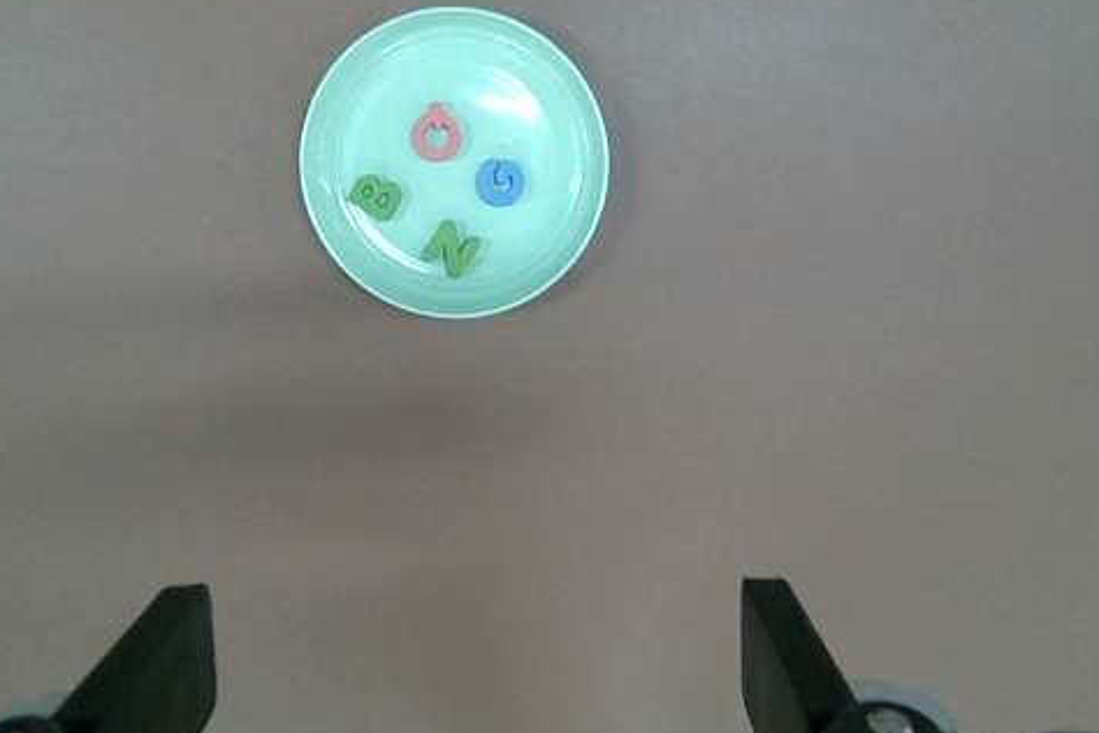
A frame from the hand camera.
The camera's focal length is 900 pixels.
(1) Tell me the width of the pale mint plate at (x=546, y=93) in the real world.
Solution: 20.1 cm
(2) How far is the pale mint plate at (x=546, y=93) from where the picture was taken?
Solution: 58.6 cm
